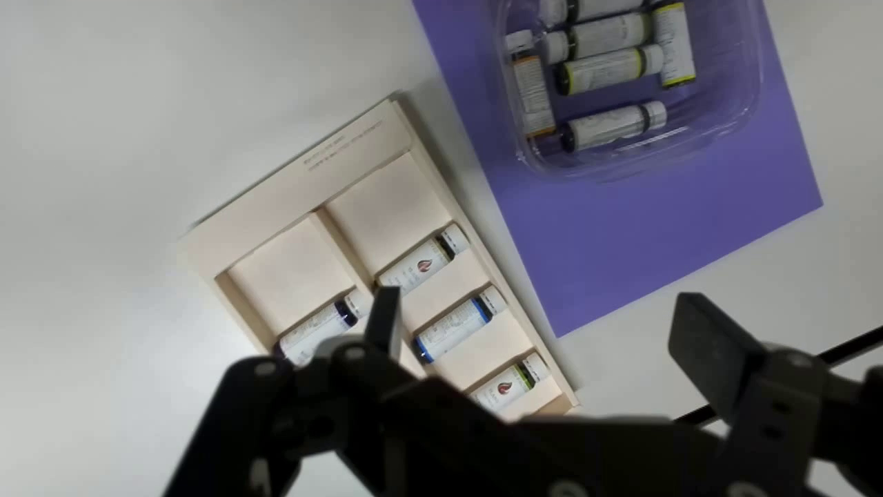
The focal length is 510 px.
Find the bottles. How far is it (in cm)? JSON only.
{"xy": [452, 331], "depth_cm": 39.1}
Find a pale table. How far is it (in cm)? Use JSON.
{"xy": [104, 139], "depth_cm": 36.7}
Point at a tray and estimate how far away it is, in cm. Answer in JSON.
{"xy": [386, 214], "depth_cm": 39.3}
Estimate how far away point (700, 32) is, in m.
0.391
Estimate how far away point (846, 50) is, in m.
0.419
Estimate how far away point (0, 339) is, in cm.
37.7
